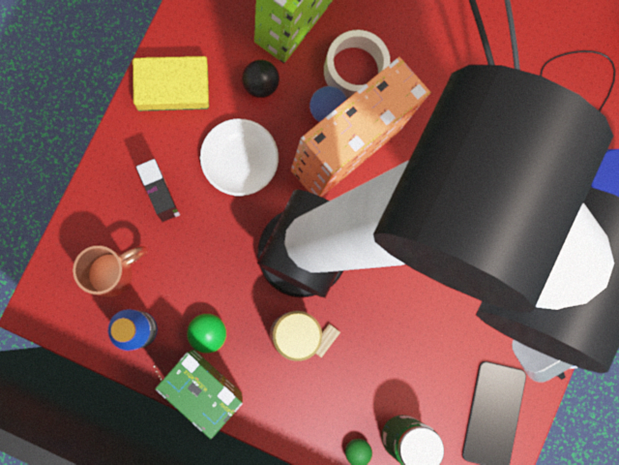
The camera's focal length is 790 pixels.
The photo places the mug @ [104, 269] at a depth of 115.0 centimeters.
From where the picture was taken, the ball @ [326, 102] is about 115.6 centimeters away.
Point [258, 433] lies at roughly 114.6 centimeters from the camera.
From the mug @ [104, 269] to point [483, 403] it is 59.2 centimeters.
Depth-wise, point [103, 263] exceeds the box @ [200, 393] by 15.7 centimeters.
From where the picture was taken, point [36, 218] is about 207.5 centimeters away.
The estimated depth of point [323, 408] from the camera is 115.8 centimeters.
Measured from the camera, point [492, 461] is 116.3 centimeters away.
